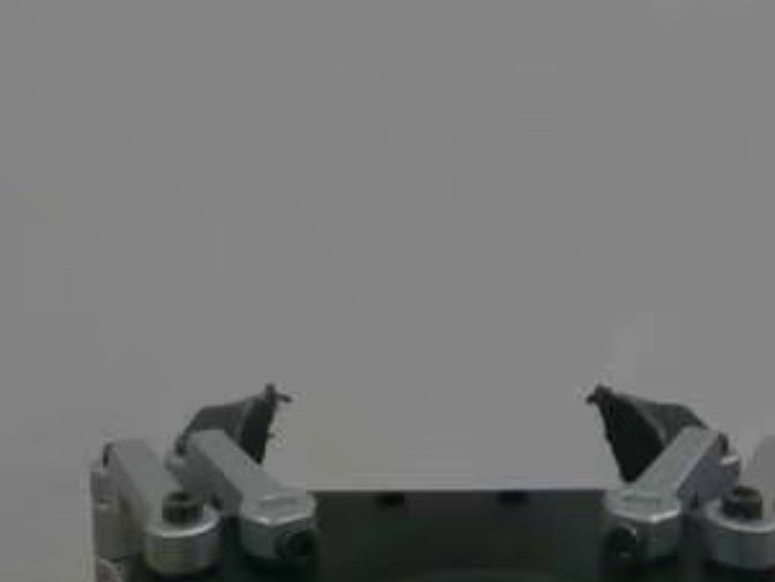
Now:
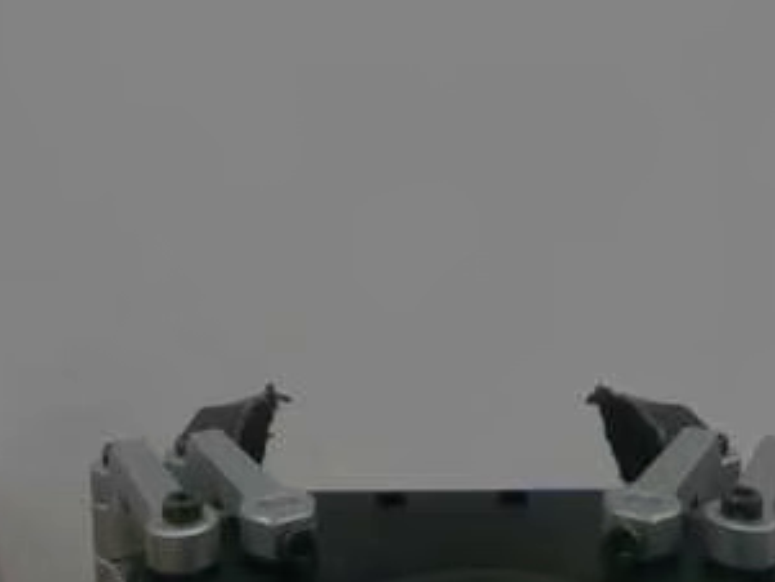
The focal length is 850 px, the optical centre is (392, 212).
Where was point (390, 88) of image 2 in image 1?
[348, 151]
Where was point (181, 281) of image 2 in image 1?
[138, 341]
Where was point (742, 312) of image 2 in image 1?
[697, 376]
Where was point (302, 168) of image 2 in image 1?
[260, 229]
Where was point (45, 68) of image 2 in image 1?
[3, 126]
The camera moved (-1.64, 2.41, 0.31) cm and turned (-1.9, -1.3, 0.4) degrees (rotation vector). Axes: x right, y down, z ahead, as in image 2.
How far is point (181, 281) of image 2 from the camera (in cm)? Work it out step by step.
Same point in image 1: (138, 341)
Lens distortion: small
With the camera's turn undone = (138, 341) rotated by (1.9, 1.3, -0.4) degrees = (161, 313)
Shift in y = 313 − 281 = 32 px
Pixels from centre = 313 − 212 = 101 px
Depth = (focal length × move down − pixels from centre × move ahead) / shift = (850 × 2.41 − 101 × 0.31) / 32 = (2048.5 − 31.31) / 32 = 2017.19 / 32 = 63.0 cm
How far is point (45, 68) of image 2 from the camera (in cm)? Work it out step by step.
Same point in image 1: (3, 126)
Lens distortion: small
With the camera's turn undone = (3, 126) rotated by (1.9, 1.3, -0.4) degrees = (24, 101)
Shift in y = 101 − 68 = 33 px
Pixels from centre = 101 − 212 = -111 px
Depth = (focal length × move down − pixels from centre × move ahead) / shift = (850 × 2.41 − (-111) × 0.31) / 33 = (2048.5 − (-34.41)) / 33 = 2082.91 / 33 = 63.1 cm
